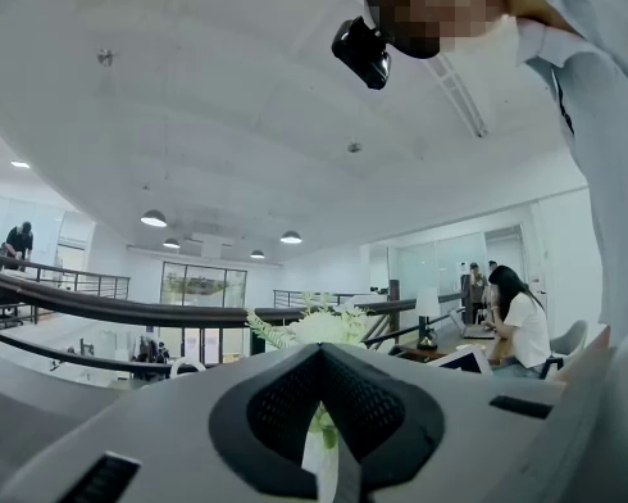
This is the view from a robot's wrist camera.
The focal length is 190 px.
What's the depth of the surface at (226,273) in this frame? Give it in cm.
664.8
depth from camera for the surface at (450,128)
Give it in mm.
2399
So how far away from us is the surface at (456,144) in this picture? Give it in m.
2.517
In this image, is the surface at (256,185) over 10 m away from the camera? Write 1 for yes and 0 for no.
0
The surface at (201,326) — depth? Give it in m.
0.653
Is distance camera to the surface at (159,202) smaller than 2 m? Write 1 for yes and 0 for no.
0
